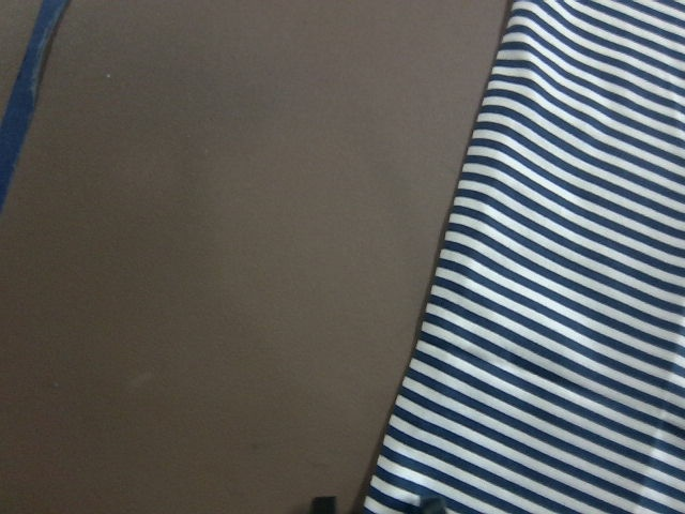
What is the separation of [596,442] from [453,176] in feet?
0.327

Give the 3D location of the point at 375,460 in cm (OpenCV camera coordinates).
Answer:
(1.0, 6.5, 16.0)

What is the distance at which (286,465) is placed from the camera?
0.525ft

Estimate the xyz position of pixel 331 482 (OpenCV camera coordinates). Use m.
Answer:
(-0.004, 0.071, 0.159)

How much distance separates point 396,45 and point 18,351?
0.167 meters

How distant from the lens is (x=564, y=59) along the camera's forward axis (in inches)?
7.13

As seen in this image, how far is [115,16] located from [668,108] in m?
0.203

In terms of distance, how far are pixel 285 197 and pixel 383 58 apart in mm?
62

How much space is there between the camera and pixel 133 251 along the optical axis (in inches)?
6.66

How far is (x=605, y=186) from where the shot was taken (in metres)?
0.175

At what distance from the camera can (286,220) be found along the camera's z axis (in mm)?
171

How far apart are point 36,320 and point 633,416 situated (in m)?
0.200

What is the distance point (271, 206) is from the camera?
171 mm

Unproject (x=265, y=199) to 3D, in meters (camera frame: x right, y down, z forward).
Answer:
(-0.027, -0.021, 0.172)

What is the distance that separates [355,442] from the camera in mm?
161

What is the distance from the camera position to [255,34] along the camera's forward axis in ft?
0.591

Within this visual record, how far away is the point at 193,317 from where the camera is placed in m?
0.166

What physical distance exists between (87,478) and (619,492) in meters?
0.170
